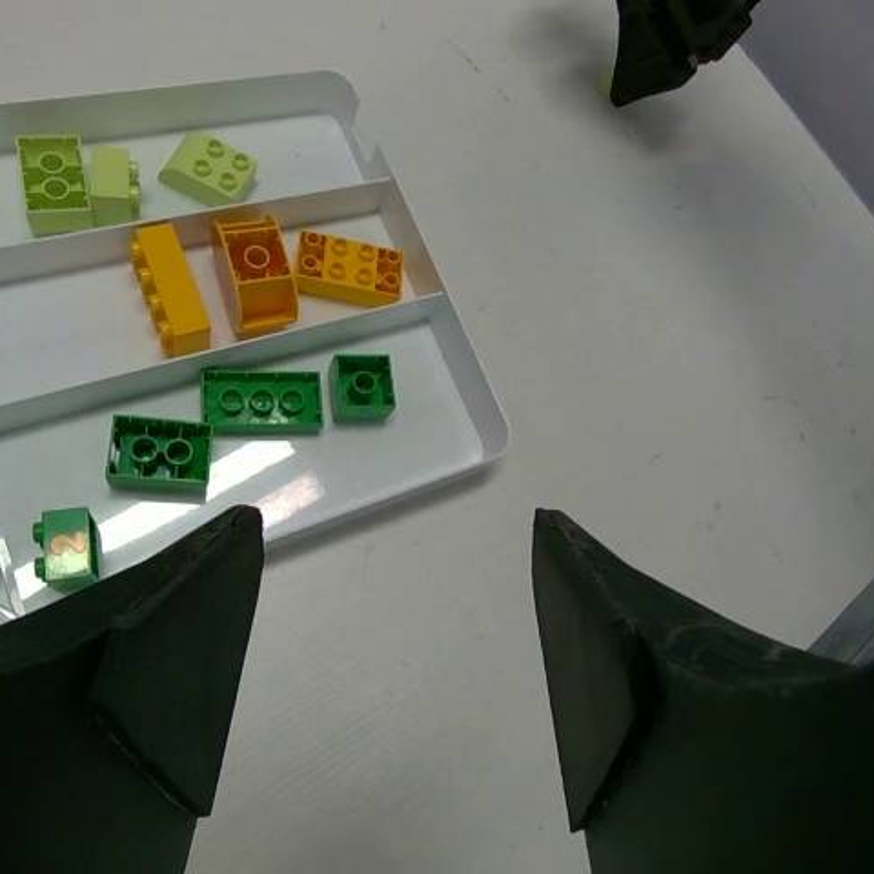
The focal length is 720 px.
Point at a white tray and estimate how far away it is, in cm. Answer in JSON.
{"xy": [35, 332], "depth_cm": 36.8}
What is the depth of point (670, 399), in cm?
48.4
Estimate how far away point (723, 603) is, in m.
0.447
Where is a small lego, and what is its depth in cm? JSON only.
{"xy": [204, 168], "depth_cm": 40.7}
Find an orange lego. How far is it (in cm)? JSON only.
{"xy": [164, 274], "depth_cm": 36.7}
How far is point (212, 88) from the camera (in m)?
0.415
